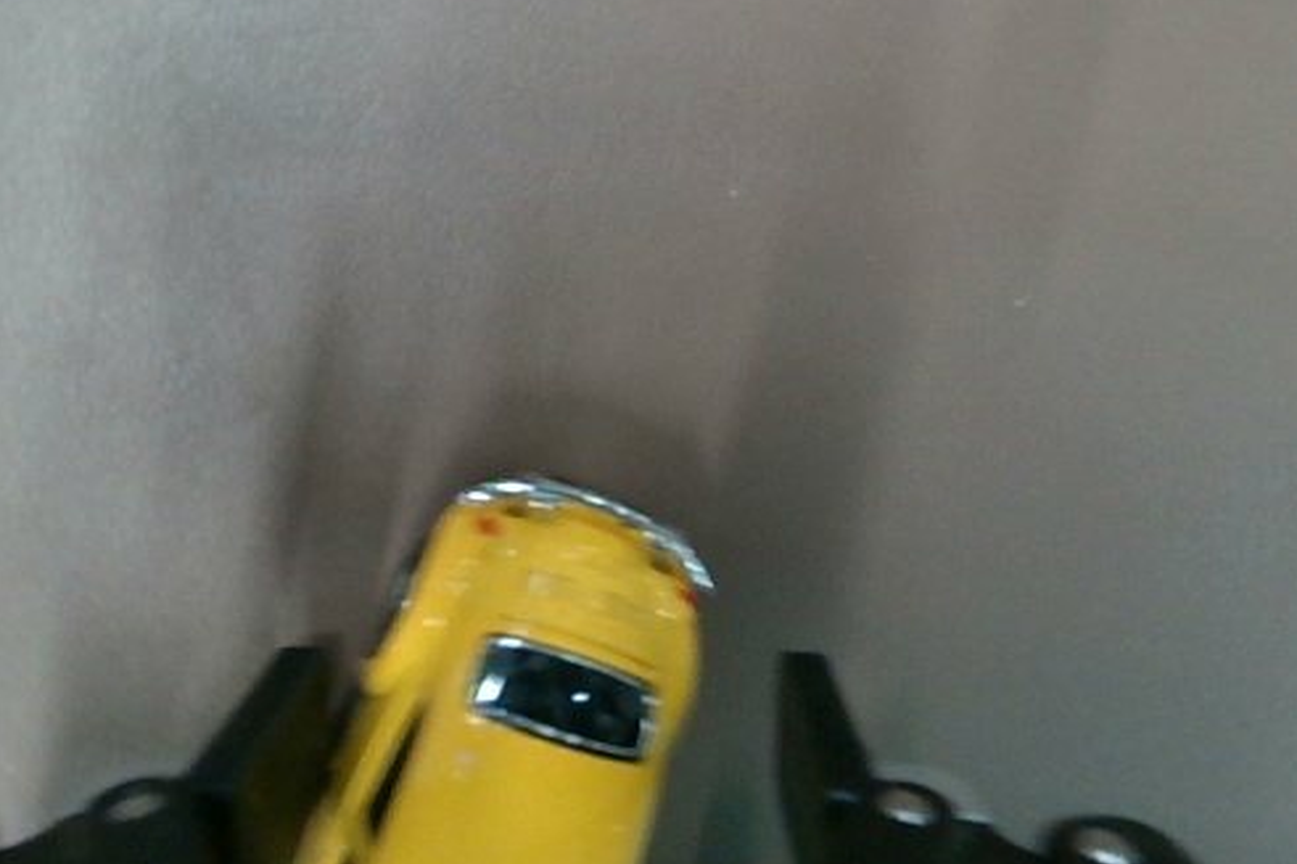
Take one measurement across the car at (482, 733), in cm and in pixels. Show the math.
True size ≈ 4.3 cm
Endpoints: (359, 682), (657, 805)
Size in pixels = √((657 − 359)² + (805 − 682)²) = 322 px
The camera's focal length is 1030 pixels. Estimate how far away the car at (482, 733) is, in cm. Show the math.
Depth = focal length × true size / size in pixels = 1030 × 4.3 / 322 = 13.8 cm
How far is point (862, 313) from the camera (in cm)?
17.2
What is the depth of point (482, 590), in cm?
13.3
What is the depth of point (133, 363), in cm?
14.7
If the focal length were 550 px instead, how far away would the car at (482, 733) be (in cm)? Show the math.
Depth = focal length × true size / size in pixels = 550 × 4.3 / 322 = 7.3 cm
